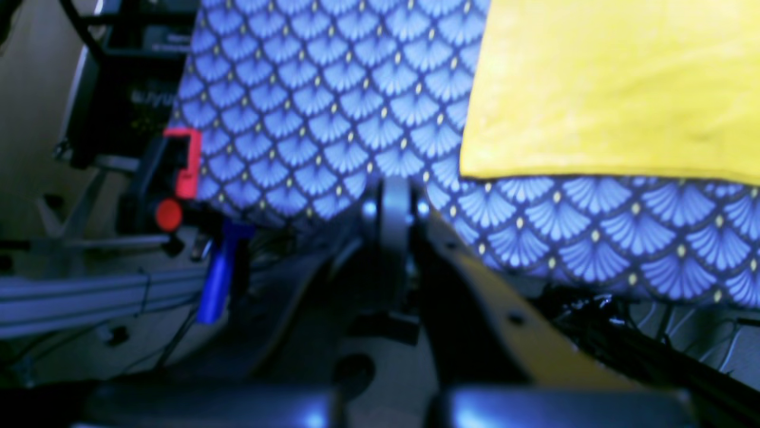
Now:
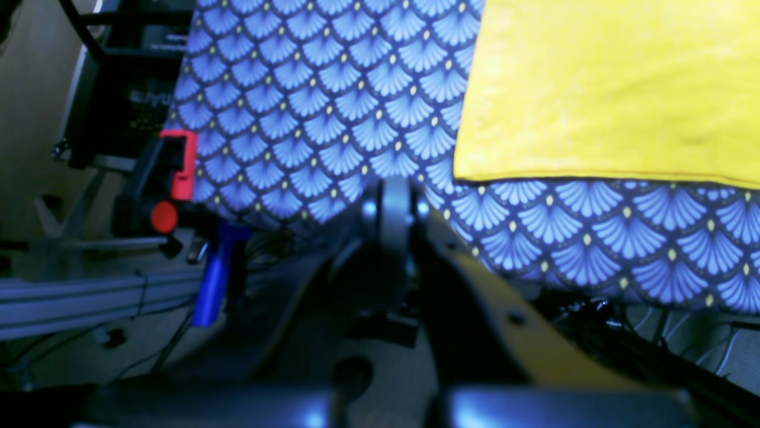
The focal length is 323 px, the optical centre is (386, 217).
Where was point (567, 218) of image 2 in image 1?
[575, 214]
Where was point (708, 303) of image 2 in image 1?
[716, 299]
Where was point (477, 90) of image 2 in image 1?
[483, 88]
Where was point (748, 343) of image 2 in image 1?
[751, 341]
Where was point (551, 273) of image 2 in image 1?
[558, 269]
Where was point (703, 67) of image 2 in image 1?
[710, 63]
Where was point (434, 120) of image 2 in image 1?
[440, 118]
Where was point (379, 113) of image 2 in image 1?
[384, 111]
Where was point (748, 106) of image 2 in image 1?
[755, 102]
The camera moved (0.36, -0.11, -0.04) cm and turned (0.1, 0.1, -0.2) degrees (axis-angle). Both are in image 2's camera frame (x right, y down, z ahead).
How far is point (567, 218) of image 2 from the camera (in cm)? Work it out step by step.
In image 1: (575, 214)
Lens distortion: small
Without the rotation = (575, 214) rotated by (-0.1, -0.1, 0.2) degrees = (574, 215)
Shift in x = 574 - 567 = 7 px, too small to triangulate
Estimated depth ~ 18.4 cm
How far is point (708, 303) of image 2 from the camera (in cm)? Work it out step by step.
In image 1: (716, 299)
Lens distortion: small
Without the rotation = (716, 299) rotated by (-0.1, -0.1, 0.2) degrees = (715, 301)
Shift in x = 715 - 708 = 7 px, too small to triangulate
Estimated depth ~ 16.1 cm
